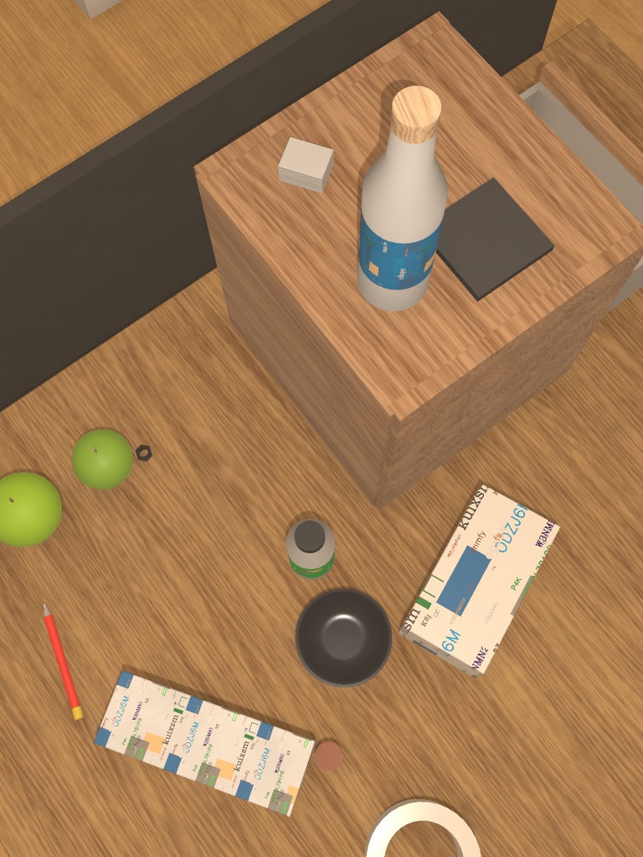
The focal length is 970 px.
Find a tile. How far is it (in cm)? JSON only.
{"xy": [489, 239], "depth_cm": 81.0}
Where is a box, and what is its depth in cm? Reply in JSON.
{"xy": [205, 742], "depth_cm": 93.2}
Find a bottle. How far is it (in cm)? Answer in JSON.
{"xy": [311, 549], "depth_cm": 93.9}
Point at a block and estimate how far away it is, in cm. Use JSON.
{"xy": [306, 165], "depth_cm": 81.6}
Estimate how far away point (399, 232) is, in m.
0.68
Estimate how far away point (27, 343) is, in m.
1.16
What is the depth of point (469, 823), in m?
0.97
